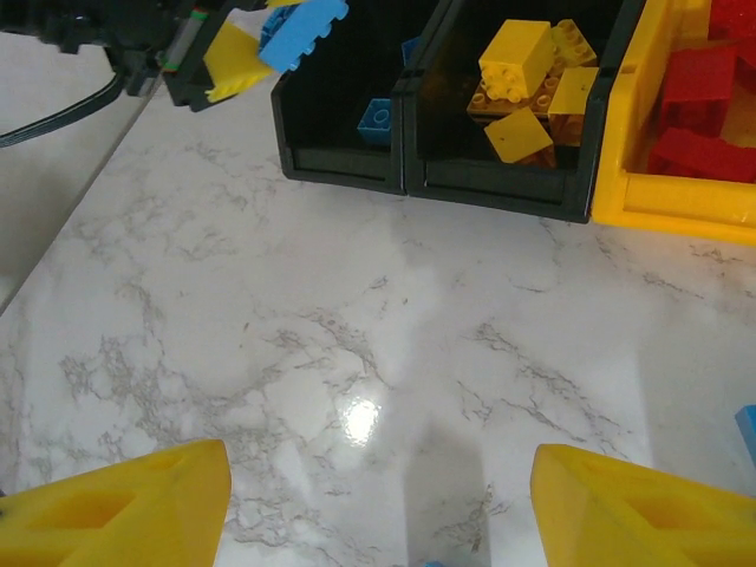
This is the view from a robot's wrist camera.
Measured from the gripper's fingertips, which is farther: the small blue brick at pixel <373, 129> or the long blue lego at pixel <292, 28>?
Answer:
the small blue brick
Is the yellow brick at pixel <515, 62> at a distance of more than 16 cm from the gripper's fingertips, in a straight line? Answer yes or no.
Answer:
yes
